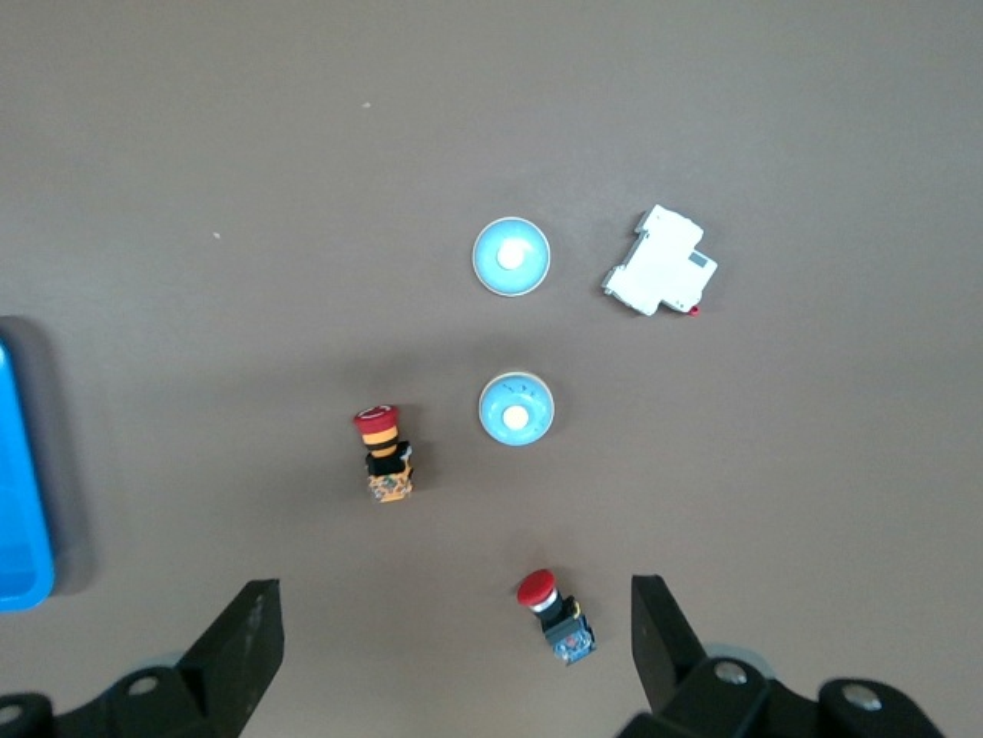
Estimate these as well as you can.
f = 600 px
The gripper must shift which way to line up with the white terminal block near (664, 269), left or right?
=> Right!
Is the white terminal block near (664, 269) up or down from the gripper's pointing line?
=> Up.
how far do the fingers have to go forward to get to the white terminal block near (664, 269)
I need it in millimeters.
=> Approximately 310 millimeters.
